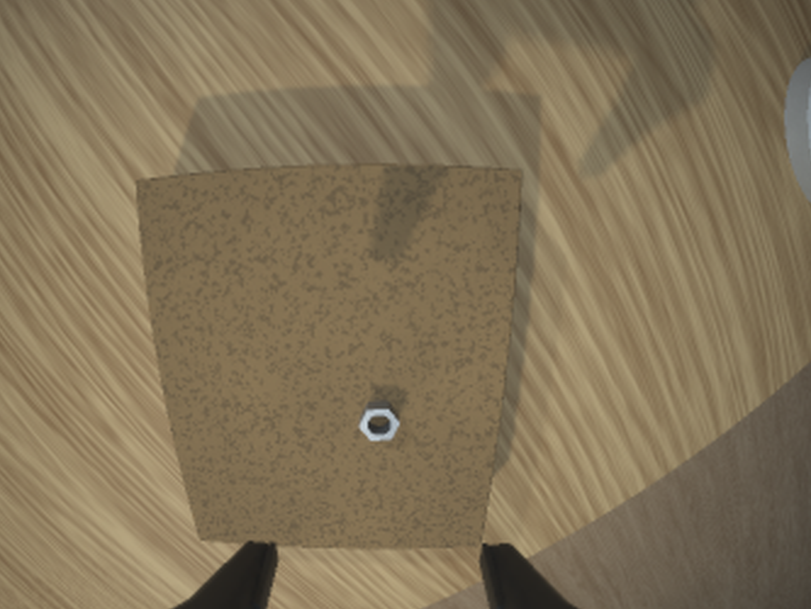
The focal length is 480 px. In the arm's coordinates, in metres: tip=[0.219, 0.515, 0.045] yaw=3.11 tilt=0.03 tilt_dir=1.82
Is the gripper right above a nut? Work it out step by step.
Nut: at (378, 429)
Where the gripper would land: (378, 424)
Gap right in the image ≈ 0.000 m
Gap up in the image ≈ -0.001 m
Image right, in the arm's axes = (cos(yaw), sin(yaw)) = (cos(3.11), sin(3.11)) = (-1.000, 0.032)
Image up, in the arm's axes = (-sin(yaw), cos(yaw)) = (-0.032, -1.000)
Move = gap right * image right + gap up * image up = 0.000 * (-1.000, 0.032) + (-0.001) * (-0.032, -1.000) = (0.000, 0.001) m
New position = tip + move = (0.219, 0.515) + (0.000, 0.001) = (0.219, 0.516) m
Length of the move = sqrt(0.000^2 + 0.001^2) = 0.001 m
Lined up (within 0.02 m)? 0.001 < 0.02, so yes
